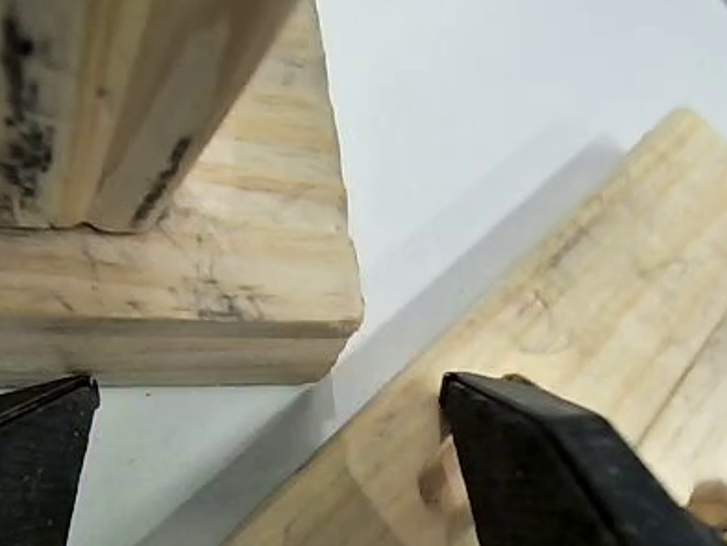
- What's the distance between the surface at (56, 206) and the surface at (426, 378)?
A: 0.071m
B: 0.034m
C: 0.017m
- A
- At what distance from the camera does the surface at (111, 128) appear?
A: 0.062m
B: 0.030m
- A
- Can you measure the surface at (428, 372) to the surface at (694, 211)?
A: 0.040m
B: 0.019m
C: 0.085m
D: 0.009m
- C
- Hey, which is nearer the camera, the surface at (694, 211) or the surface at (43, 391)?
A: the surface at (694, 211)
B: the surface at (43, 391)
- B
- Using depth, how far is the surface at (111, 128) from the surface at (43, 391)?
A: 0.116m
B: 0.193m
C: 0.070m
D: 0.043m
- D
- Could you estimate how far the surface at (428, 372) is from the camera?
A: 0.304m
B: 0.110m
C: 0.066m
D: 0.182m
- B
